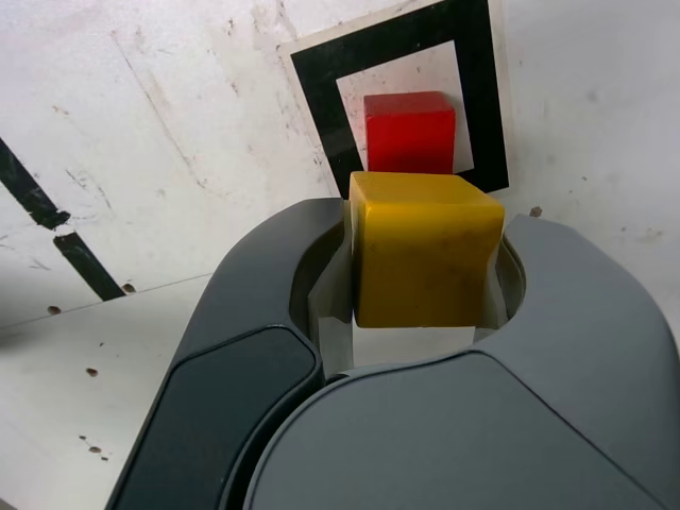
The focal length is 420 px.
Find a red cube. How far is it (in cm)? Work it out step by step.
Pixel: (409, 132)
Endpoints: (364, 132), (454, 132)
Size in pixels = 454 - 364 = 90 px
Physical size ~ 4.1 cm
Distance from the camera = focal length * physical size / size in pixels = 420 * 4.1 / 90 = 19.1 cm
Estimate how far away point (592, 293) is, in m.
0.075
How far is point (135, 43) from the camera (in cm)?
20.3
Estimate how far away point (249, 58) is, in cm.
20.7
